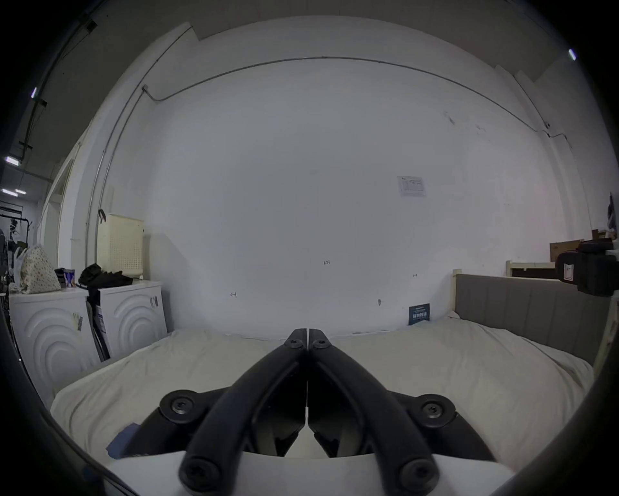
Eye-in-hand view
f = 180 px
(1) Does the gap between the lens and point column 308, row 176 exceed 900 mm?
Solution: yes
(2) Does the gap between the lens and point column 231, row 312 exceed 500 mm?
Solution: yes
(3) Does the gap between the lens and point column 270, row 127 exceed 3000 mm?
Solution: no
(4) Does the gap between the lens and point column 399, row 353 exceed 400 mm?
Solution: yes
(5) Does the gap between the lens and point column 225, row 253 exceed 670 mm?
Solution: yes
